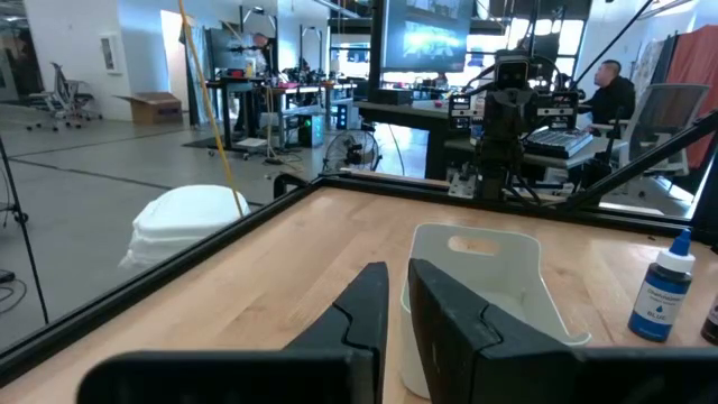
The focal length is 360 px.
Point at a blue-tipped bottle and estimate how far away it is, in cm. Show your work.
Pixel: (666, 282)
Opposite edges: (644, 336), (688, 230)
Apparent size = sqrt((688 - 644)^2 + (336 - 230)^2) = 115 px
Real size: about 11.8 cm
Depth = focal length * real size / apparent size = 360 * 11.8 / 115 = 36.9 cm
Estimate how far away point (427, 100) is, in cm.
142.2
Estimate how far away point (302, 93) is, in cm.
453.6
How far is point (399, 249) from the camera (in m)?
0.554
